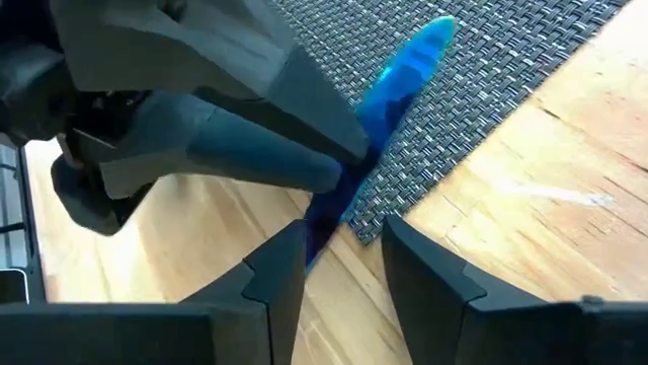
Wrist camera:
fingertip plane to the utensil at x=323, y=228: 1.3 cm.
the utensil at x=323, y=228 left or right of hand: Left.
